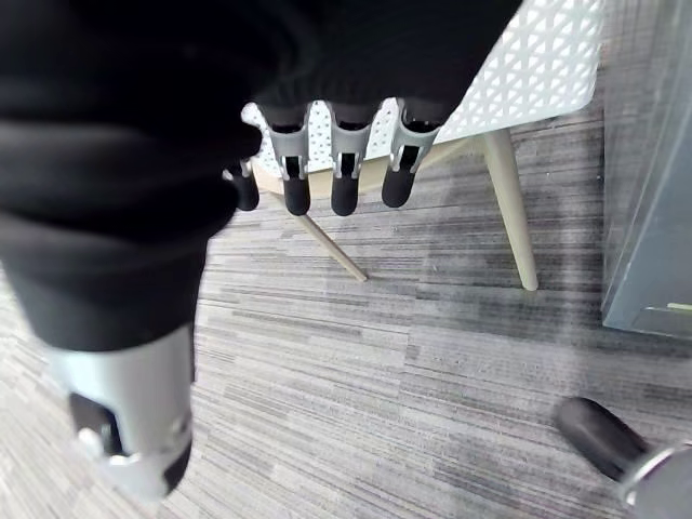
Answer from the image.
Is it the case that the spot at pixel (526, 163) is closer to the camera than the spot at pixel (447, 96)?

no

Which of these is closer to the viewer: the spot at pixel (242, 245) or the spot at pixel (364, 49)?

the spot at pixel (364, 49)

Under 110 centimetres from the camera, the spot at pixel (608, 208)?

yes

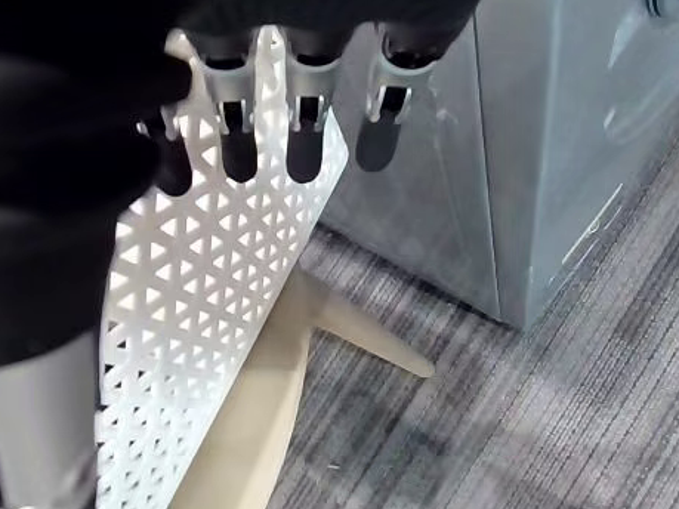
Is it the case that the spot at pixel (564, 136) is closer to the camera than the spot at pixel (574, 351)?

yes

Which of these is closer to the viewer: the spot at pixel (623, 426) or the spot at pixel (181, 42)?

the spot at pixel (181, 42)

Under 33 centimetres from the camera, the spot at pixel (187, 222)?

yes

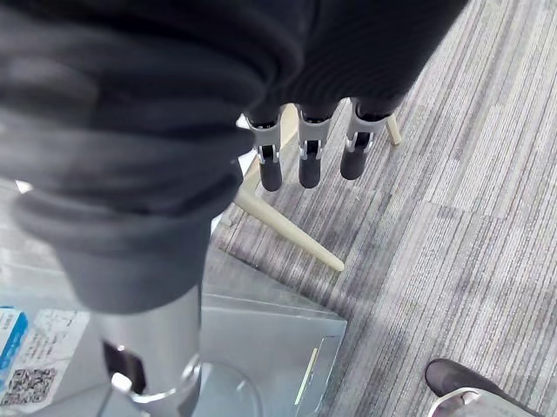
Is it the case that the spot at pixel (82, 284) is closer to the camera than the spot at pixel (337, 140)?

yes

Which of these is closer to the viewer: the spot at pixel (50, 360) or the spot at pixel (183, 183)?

the spot at pixel (183, 183)

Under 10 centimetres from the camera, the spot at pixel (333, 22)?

yes

